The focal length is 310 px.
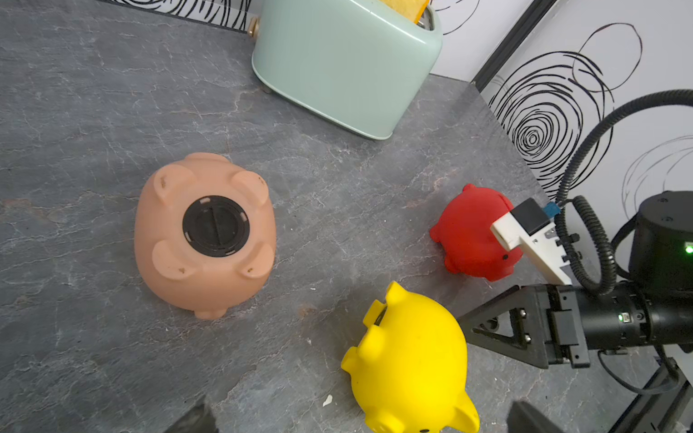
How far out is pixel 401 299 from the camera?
267 mm

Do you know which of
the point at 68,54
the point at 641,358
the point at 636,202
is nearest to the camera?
the point at 68,54

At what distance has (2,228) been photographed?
253 mm

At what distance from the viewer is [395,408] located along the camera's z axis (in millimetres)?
226

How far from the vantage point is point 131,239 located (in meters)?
0.29

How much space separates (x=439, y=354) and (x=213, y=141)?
33.3cm

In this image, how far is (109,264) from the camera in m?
0.27

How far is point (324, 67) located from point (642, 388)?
2.278ft

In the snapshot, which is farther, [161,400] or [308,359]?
[308,359]

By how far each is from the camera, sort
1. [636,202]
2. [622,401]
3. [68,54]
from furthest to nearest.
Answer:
[636,202]
[622,401]
[68,54]

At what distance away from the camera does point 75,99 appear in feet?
1.11

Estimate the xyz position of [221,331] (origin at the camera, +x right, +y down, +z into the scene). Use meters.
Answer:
(-0.112, 0.098, 0.273)

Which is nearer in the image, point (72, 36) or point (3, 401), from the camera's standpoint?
point (3, 401)

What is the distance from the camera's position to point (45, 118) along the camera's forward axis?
0.32 meters

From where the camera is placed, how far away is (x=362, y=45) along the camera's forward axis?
1.268ft

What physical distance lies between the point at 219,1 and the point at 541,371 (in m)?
0.71

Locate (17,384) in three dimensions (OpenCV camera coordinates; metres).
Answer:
(-0.222, 0.107, 0.209)

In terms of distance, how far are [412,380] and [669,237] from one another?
0.695ft

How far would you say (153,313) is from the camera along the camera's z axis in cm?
26.1

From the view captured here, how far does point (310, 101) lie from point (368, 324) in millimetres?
303

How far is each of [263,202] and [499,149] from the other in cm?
62.4

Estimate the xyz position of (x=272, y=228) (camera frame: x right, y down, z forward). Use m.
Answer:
(-0.060, 0.010, 0.252)

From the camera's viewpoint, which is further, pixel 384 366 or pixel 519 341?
pixel 519 341
